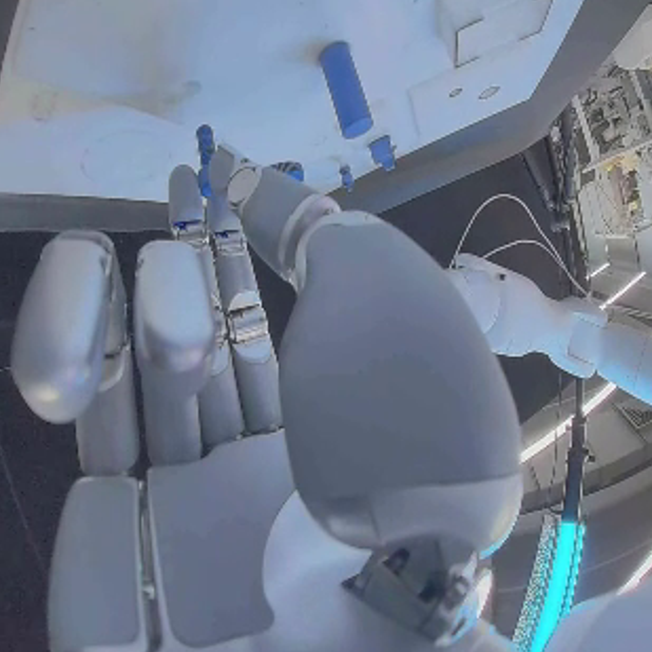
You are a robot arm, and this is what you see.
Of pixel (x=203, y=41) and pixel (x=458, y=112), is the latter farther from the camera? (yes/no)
Yes
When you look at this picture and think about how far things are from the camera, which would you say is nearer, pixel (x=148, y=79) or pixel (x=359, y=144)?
Pixel (x=148, y=79)
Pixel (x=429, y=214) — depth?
74.7 cm
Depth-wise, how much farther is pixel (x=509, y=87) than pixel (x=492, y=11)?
12.5 cm
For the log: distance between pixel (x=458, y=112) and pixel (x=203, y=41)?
26.5 cm
